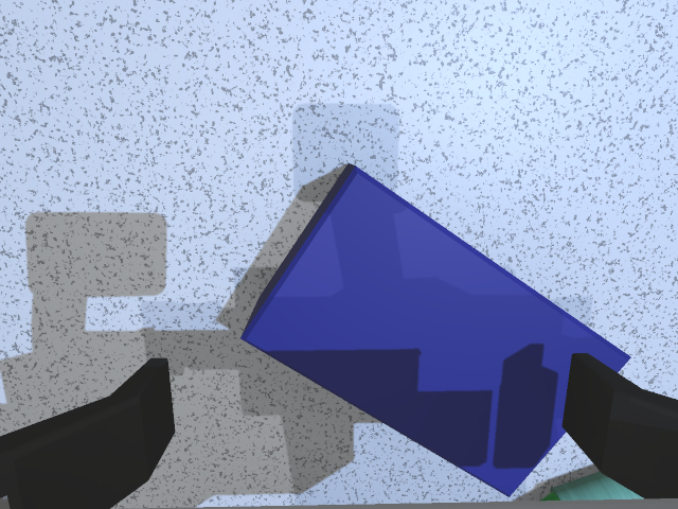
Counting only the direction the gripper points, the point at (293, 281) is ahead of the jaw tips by 0.011 m.
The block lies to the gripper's right.
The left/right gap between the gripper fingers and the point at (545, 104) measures 0.058 m to the right.
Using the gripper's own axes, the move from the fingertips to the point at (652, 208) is 0.099 m to the right, 0.038 m up and 0.049 m forward.
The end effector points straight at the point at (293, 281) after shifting 0.019 m to the left and 0.025 m up.
